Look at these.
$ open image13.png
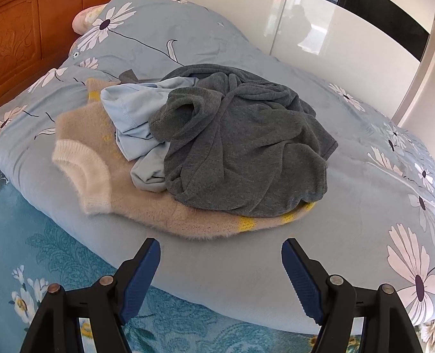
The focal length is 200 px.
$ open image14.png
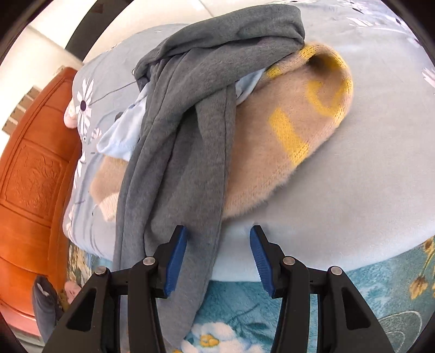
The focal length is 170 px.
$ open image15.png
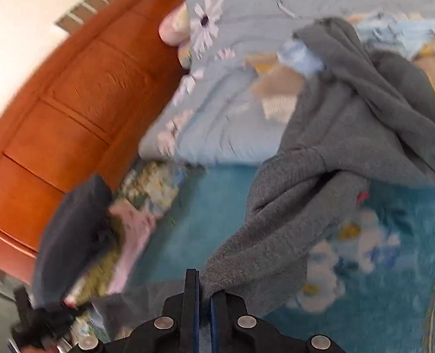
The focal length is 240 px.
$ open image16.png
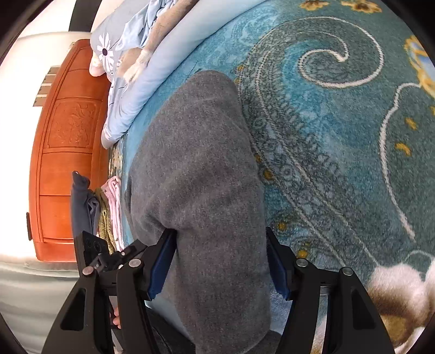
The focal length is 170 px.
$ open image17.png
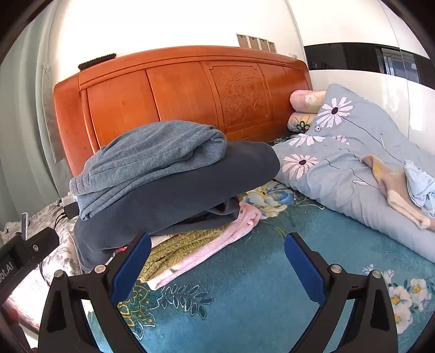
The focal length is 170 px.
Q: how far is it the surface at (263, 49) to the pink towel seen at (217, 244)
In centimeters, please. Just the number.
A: 135.6
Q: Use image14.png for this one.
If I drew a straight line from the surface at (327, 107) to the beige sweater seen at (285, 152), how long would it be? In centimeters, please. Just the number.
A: 6.0
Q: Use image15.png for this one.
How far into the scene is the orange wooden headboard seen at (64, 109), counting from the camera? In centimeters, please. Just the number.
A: 79.7
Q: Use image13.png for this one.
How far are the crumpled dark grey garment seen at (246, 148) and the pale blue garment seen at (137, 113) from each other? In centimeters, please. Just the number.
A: 15.5
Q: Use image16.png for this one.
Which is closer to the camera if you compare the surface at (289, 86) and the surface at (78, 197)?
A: surface at (289, 86)
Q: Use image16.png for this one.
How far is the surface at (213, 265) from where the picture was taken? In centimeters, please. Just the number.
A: 8.3
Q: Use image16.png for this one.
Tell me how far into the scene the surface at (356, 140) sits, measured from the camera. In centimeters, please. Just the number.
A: 7.2
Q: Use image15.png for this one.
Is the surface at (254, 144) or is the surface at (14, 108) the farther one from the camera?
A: surface at (14, 108)
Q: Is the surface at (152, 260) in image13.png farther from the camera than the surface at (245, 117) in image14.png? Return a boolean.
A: False
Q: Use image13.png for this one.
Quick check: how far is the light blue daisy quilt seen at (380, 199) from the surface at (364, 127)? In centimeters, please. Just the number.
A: 39.8
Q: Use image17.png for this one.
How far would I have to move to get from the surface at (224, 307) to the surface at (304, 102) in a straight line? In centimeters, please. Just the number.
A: 108.6
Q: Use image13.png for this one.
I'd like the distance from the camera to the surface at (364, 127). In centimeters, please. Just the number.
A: 53.7
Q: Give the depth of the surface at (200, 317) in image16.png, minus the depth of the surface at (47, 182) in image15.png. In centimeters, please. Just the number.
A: -67.4
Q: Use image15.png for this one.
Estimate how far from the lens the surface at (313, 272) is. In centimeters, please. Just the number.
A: 26.8
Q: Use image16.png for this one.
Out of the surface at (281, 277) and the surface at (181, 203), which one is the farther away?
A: surface at (181, 203)
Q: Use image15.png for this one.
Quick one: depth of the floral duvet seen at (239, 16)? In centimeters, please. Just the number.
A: 67.4
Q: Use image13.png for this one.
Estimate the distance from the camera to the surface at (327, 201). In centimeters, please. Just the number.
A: 26.0
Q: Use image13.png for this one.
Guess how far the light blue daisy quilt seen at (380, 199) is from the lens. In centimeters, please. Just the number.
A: 27.8
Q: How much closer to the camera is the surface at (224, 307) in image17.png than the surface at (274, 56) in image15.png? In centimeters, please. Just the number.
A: 27.1
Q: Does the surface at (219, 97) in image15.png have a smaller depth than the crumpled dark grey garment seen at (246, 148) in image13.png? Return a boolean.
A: False
